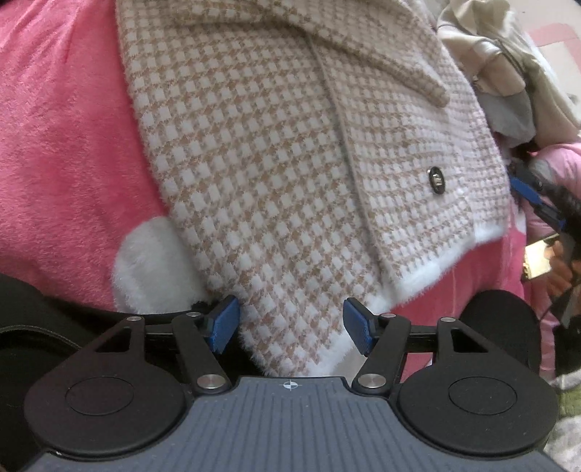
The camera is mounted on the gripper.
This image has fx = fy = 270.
What distance is there between point column 378, row 51 and point column 289, row 287? In mm, please. Reply in plain English. Estimated: 228 mm.
Work out which of point column 208, row 378 and point column 245, row 65 is closer to the camera. Reply in plain English. Point column 208, row 378 is closer.
Now find how far point column 245, row 65 is from point column 387, row 379. In mm, please. Reply in plain English. approx 187 mm
